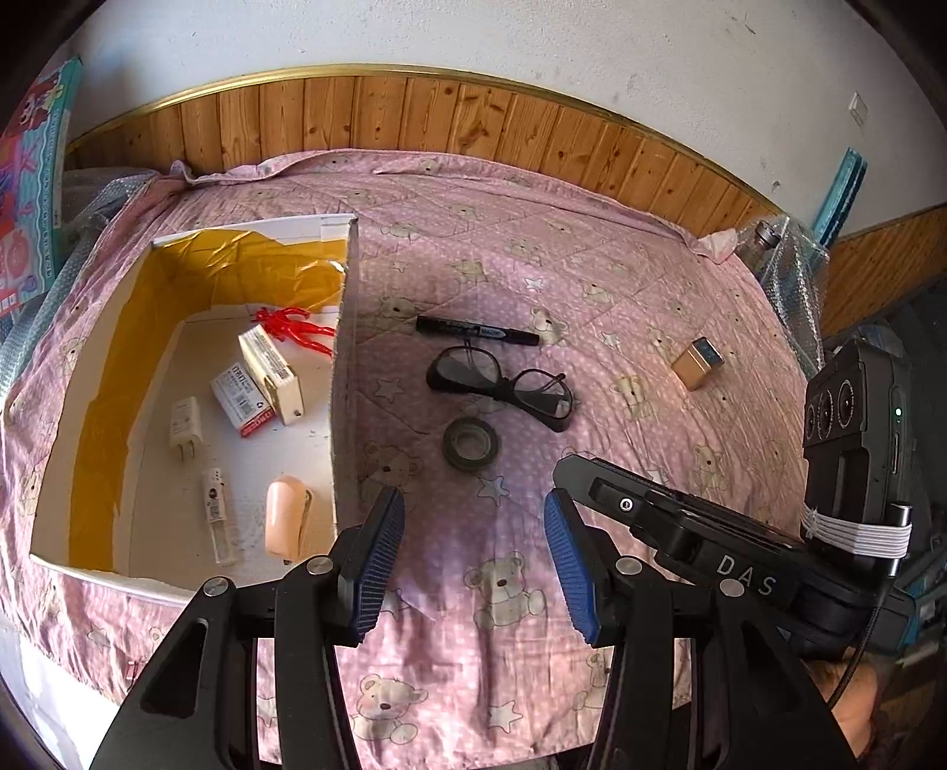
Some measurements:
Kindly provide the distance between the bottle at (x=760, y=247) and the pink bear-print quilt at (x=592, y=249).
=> 48.6 cm
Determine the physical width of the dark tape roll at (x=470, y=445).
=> 4.8 cm
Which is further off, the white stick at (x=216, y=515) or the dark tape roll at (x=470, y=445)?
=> The dark tape roll
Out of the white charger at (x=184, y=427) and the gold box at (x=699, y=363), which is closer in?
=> The white charger
